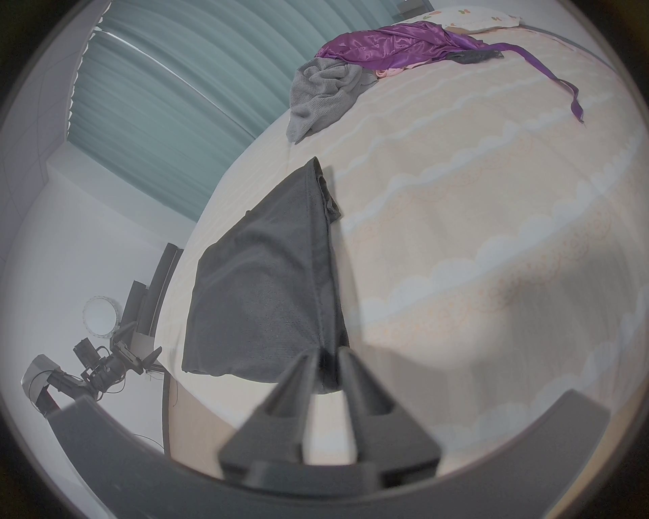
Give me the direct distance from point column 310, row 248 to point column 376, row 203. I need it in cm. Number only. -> 6.9
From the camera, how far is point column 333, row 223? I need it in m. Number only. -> 0.159
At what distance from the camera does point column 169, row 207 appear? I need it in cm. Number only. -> 190.8
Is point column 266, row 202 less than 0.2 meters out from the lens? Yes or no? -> no
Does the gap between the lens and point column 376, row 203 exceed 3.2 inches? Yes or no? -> yes
